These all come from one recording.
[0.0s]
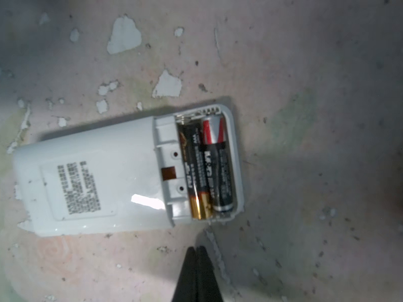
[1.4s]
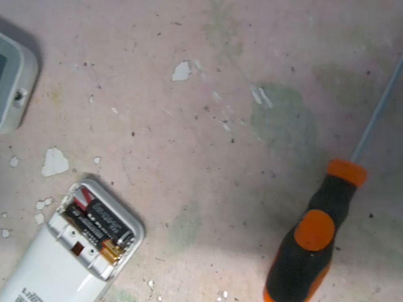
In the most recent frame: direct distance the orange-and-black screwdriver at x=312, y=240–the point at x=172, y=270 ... 0.085 metres.
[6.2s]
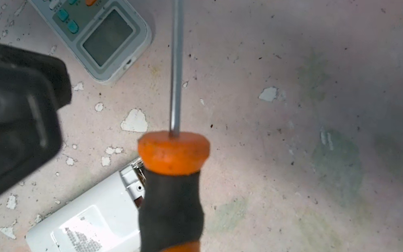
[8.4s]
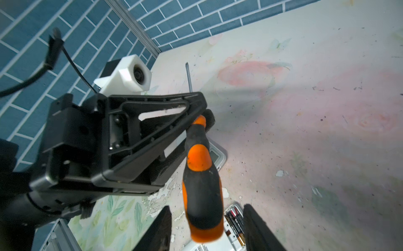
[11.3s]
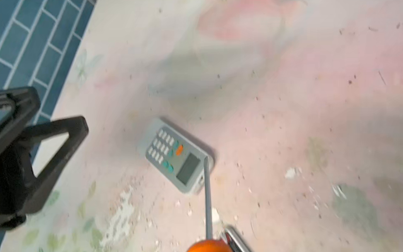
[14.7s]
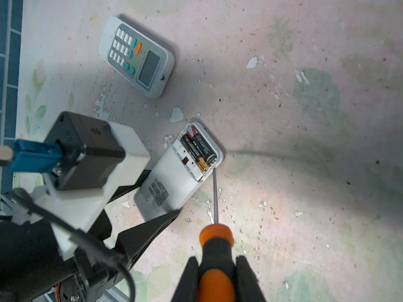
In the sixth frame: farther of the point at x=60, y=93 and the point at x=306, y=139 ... The point at x=60, y=93.
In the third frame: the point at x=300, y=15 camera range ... 0.207 metres.
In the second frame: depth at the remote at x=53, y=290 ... 0.160 metres.
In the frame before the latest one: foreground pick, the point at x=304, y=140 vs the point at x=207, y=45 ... The point at x=304, y=140.
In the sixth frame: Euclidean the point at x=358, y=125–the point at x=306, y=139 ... 0.037 metres.
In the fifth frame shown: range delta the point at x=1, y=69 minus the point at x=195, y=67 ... 0.196 metres.
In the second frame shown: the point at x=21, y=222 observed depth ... 0.188 metres.
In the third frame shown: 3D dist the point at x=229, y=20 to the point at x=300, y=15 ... 0.048 metres.
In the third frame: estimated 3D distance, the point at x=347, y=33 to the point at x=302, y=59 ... 0.033 metres.
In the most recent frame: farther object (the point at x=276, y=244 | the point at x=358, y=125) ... The point at x=276, y=244.
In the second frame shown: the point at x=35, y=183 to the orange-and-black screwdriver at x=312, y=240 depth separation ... 0.060 metres.
